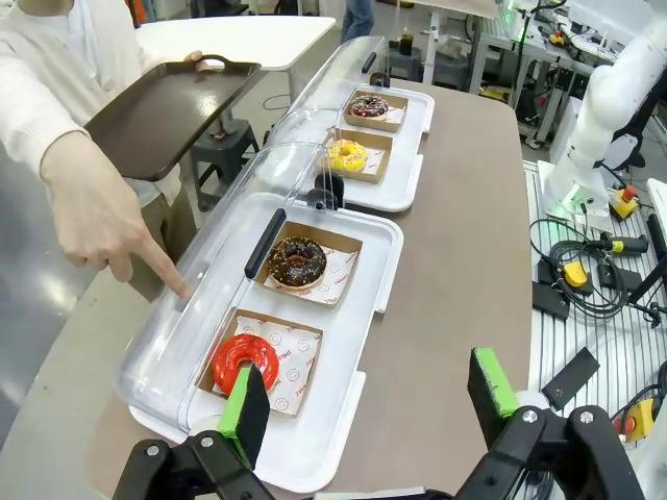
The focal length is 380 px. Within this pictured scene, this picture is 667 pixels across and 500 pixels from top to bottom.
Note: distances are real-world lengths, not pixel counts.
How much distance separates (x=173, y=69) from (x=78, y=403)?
1.364 metres

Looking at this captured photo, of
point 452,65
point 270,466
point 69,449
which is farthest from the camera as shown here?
point 452,65

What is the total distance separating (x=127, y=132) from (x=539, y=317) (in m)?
0.895

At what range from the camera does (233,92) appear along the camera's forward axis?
25.87 inches

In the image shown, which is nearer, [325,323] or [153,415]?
[153,415]

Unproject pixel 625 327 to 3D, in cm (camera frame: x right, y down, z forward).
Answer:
(69.2, 17.0, 69.0)

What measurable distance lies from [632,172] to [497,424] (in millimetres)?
3131

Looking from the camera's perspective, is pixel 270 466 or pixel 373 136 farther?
pixel 373 136

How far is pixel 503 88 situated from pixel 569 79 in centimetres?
52.2

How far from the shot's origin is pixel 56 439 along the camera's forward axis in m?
1.142

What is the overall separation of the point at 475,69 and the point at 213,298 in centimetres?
227.7

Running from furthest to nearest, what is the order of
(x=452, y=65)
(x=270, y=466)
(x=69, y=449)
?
(x=452, y=65) → (x=69, y=449) → (x=270, y=466)

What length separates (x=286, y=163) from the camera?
49.4 centimetres

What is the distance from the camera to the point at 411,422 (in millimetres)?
469

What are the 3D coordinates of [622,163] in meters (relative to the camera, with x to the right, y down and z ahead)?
(1.751, -0.558, 1.755)

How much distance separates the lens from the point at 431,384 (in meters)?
0.501

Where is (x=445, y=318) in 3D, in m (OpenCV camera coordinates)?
(0.175, 0.097, 0.564)

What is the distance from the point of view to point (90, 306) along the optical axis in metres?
1.531

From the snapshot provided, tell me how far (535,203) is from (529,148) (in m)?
1.638

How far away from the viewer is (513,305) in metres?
0.574

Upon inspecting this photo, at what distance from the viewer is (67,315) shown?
1523 mm

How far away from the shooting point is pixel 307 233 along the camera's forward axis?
630mm

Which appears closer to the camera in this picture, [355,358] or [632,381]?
[355,358]
